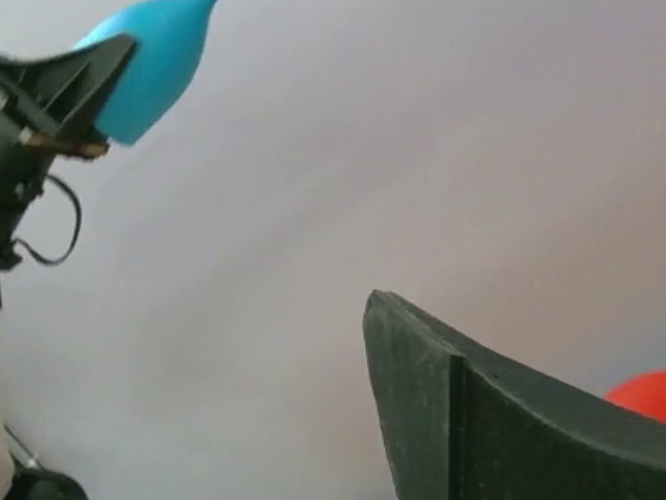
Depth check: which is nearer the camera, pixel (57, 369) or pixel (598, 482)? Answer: Pixel (598, 482)
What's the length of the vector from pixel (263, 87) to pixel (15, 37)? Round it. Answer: 0.30 m
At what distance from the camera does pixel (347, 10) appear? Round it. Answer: 0.79 m
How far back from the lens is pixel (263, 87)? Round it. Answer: 0.81 m
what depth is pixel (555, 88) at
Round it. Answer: 0.84 m
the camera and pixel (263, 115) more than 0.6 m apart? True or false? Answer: True
